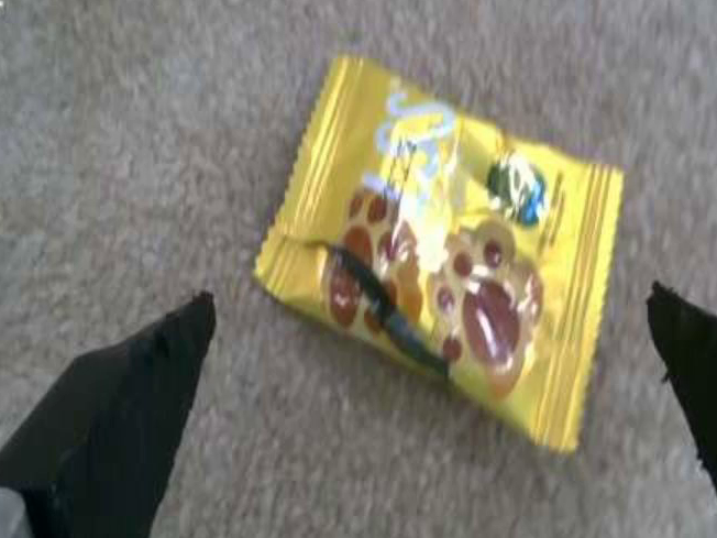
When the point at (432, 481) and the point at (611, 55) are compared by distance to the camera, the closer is the point at (432, 481).
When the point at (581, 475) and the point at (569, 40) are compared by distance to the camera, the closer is the point at (581, 475).
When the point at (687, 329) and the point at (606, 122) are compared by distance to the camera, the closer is the point at (687, 329).
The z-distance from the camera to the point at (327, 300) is 139 mm.
